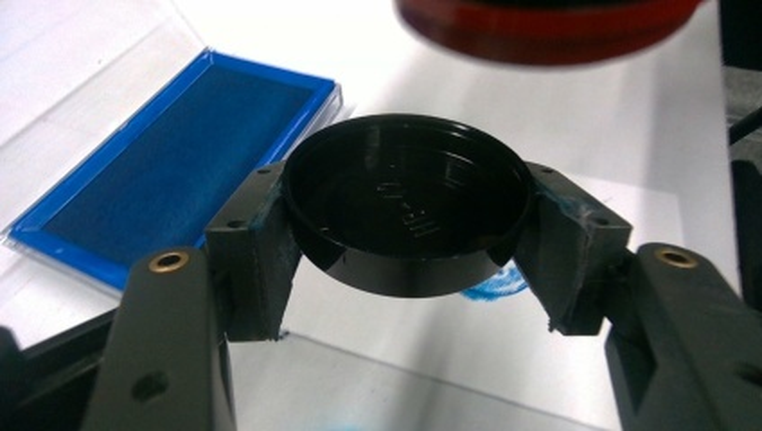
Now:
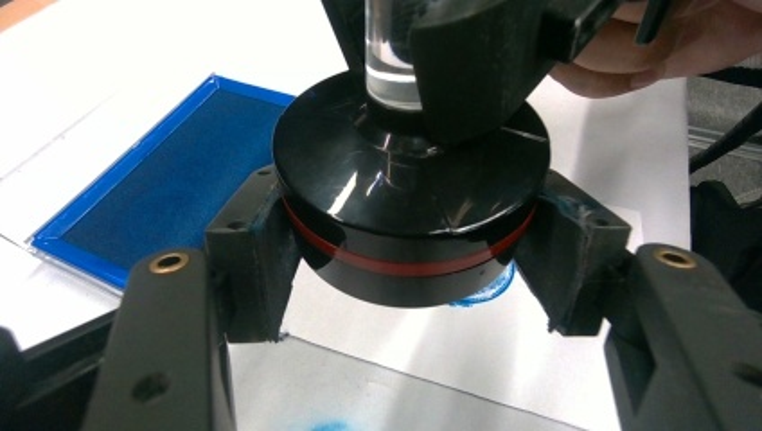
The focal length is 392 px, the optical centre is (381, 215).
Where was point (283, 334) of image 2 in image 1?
[283, 333]
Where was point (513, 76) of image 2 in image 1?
moved
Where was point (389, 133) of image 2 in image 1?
moved
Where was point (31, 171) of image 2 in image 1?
[10, 156]
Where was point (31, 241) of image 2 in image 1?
[8, 232]
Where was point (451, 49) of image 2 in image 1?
moved
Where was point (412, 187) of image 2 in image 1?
moved
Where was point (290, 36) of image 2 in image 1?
[289, 10]
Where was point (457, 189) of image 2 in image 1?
moved
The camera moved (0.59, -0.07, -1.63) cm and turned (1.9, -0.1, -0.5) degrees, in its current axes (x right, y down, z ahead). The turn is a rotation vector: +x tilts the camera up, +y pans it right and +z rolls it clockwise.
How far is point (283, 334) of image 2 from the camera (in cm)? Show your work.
Match in image 1: (283, 333)
Lens distortion: small
With the camera's turn undone = (283, 333) rotated by (-1.9, 0.1, 0.5) degrees = (282, 346)
Disparity in y = 346 - 334 = 12 px
Pixels from centre = 346 - 215 = 131 px
Depth = (focal length * move down - pixels from centre * move ahead) / disparity = (392 * (-0.07) - 131 * (-1.63)) / 12 = (-27.44 - (-213.53)) / 12 = 186.09 / 12 = 15.5 cm
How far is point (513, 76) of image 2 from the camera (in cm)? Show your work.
Match in image 1: it moved, so can't triangulate
Depth by eye ~ 6.0 cm
